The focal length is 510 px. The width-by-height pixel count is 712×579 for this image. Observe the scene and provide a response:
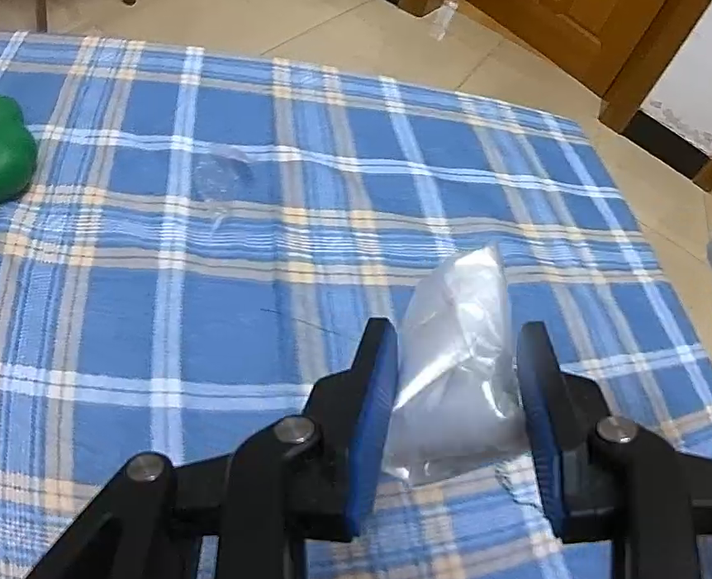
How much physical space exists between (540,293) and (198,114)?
0.788ft

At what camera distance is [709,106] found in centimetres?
138.6

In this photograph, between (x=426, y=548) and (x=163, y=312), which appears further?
(x=163, y=312)

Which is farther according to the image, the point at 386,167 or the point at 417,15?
the point at 417,15

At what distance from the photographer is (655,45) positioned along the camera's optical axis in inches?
53.63

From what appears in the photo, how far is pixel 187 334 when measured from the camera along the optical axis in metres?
0.22

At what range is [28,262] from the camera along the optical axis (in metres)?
0.21

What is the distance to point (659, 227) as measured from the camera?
1352mm

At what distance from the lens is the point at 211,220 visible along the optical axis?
0.26 meters

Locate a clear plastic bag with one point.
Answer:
[461, 361]

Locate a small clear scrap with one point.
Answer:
(225, 175)

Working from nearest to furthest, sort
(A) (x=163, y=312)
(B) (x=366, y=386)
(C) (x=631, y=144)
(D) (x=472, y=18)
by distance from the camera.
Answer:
(B) (x=366, y=386), (A) (x=163, y=312), (C) (x=631, y=144), (D) (x=472, y=18)

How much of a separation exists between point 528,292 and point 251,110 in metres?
0.21

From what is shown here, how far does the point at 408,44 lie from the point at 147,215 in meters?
1.56

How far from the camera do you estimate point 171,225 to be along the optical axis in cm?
25.0

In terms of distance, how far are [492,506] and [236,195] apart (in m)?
0.20

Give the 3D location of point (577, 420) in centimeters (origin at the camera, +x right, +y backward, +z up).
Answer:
(3.6, -7.9, -2.3)

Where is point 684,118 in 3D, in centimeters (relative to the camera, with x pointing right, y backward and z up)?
(117.3, -147.0, 59.4)

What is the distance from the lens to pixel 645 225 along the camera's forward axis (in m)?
1.33

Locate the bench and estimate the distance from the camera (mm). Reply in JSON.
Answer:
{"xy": [97, 320], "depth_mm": 211}
